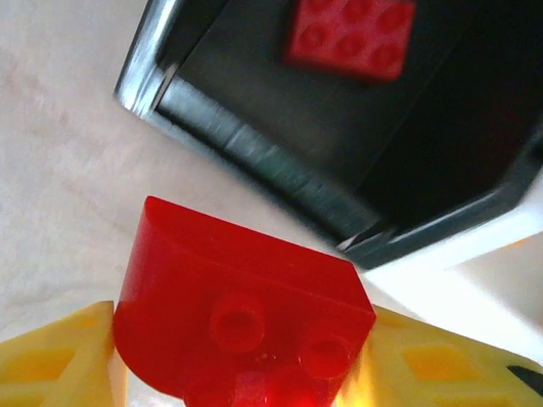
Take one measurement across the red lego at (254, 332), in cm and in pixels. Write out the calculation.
Physical size ≈ 4.5 cm
Opposite edges: (122, 288), (350, 364)
Apparent size = √((350 − 122)² + (364 − 288)²) = 240 px
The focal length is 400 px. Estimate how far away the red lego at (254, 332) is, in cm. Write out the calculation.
Distance from the camera = focal length × physical size / apparent size = 400 × 4.5 / 240 = 7.5 cm
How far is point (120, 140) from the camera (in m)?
0.18
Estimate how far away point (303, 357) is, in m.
0.07
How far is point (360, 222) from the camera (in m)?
0.15
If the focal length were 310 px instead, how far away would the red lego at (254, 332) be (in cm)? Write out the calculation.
Distance from the camera = focal length × physical size / apparent size = 310 × 4.5 / 240 = 5.8 cm
